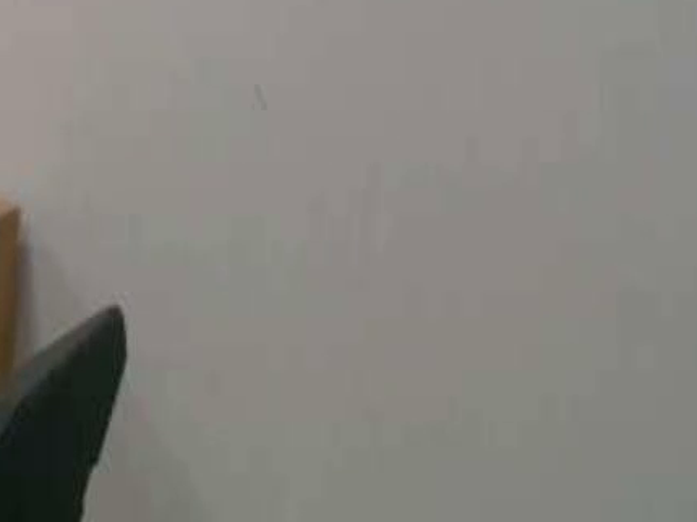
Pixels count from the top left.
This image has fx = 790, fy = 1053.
Q: What's the distance to the spot at pixel (114, 112) from the camera position? (in mm)
A: The depth is 646 millimetres.
Q: What's the z-distance of the spot at pixel (474, 247) from the camera? (in mm)
A: 662 millimetres from the camera.
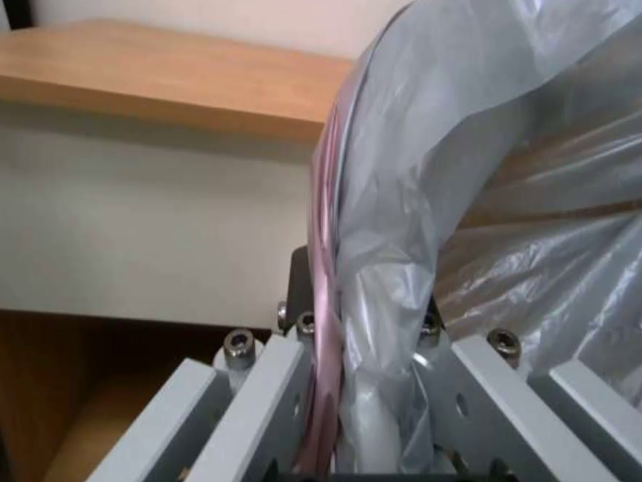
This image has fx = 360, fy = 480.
Q: What's the distance to the spot at pixel (113, 159) from the camera position? (in mm)
A: The depth is 276 millimetres.
Q: What's the z-distance of the spot at pixel (153, 343) from the camera? (in mm)
A: 607 millimetres from the camera.
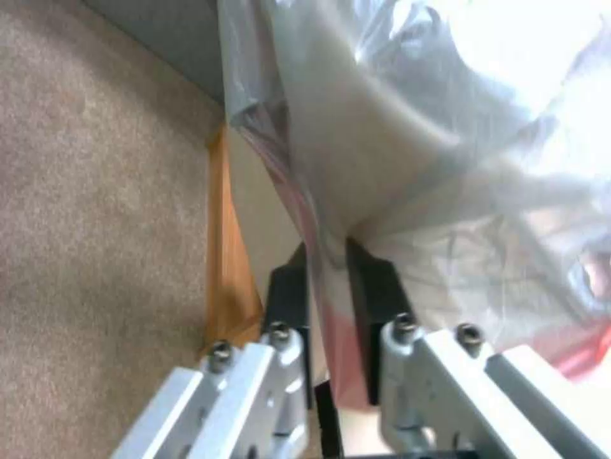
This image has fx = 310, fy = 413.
Q: What's the distance to the spot at pixel (200, 279) from the camera position? (in mm)
A: The depth is 619 millimetres.
Q: What's the z-distance of the spot at pixel (115, 371) from the camera? (in mm)
A: 454 millimetres from the camera.
